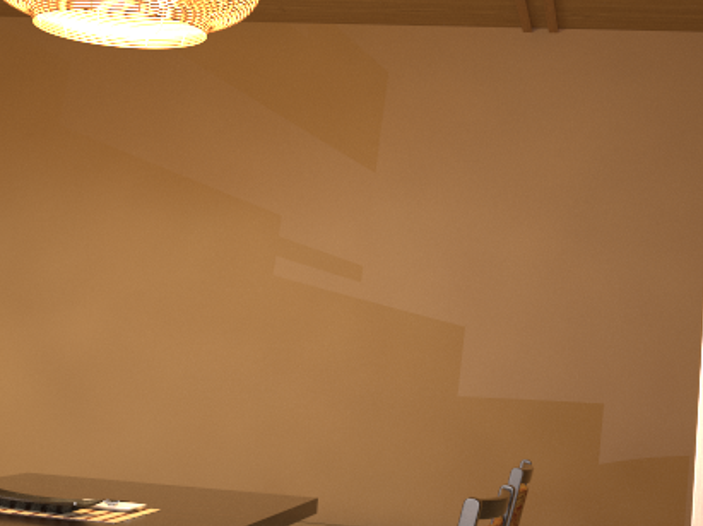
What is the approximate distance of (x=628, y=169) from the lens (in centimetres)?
736

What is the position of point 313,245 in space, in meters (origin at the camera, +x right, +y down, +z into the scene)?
(-0.19, -0.09, 7.59)

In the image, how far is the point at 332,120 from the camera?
7622 mm

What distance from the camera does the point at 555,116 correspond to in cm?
744

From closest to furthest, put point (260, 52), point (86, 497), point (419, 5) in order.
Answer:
point (86, 497) → point (419, 5) → point (260, 52)

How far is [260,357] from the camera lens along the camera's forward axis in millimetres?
7588

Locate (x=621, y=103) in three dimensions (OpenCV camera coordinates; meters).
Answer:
(1.30, -0.77, 7.39)

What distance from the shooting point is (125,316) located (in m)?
7.72

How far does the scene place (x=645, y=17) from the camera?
23.4 ft

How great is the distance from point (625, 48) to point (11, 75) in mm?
3150

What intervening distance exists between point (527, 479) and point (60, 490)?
1.38m

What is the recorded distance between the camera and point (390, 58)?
7.60m

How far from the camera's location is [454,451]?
7391 mm

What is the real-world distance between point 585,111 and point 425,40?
0.87m

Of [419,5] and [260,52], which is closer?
[419,5]

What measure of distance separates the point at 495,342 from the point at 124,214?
6.59 feet

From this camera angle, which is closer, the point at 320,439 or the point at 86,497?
the point at 86,497

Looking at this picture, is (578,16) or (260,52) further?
(260,52)

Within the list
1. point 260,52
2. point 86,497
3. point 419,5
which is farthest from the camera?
point 260,52

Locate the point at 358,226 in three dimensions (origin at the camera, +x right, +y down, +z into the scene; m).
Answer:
(0.03, -0.18, 7.56)

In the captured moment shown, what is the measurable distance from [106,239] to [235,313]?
0.78 meters

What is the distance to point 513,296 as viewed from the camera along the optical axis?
740cm

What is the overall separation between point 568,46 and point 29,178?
2828mm
